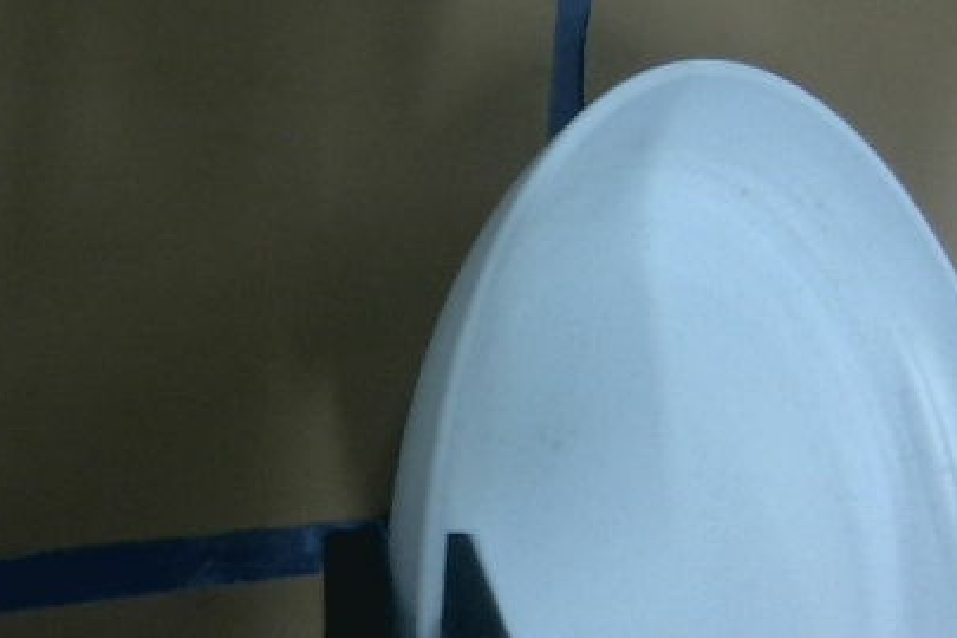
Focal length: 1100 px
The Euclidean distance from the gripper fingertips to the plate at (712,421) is 0.103 meters.
